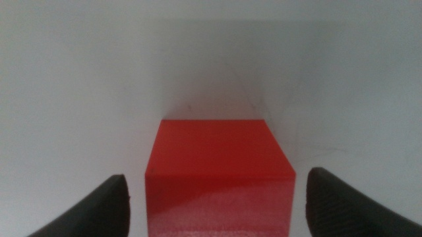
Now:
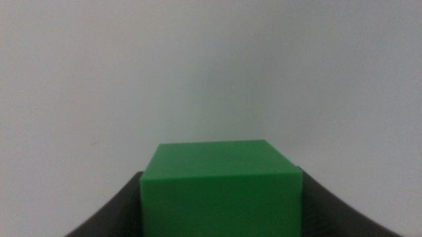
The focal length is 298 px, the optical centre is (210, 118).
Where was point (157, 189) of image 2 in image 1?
moved
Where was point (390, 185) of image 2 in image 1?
out of view
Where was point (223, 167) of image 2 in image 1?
moved
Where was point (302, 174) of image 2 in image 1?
on the gripper
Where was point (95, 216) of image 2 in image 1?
on the gripper
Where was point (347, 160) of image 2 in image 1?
out of view
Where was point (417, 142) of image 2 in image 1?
out of view
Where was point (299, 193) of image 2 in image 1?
on the gripper
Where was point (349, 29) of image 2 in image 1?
out of view
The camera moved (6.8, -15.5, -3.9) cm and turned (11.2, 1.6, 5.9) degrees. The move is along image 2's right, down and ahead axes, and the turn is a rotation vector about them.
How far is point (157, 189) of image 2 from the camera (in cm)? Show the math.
In image 1: it moved, so can't triangulate
Depth ≈ 9.9 cm
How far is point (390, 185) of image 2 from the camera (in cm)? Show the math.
In image 1: out of view, so can't triangulate
Depth ≈ 18.2 cm
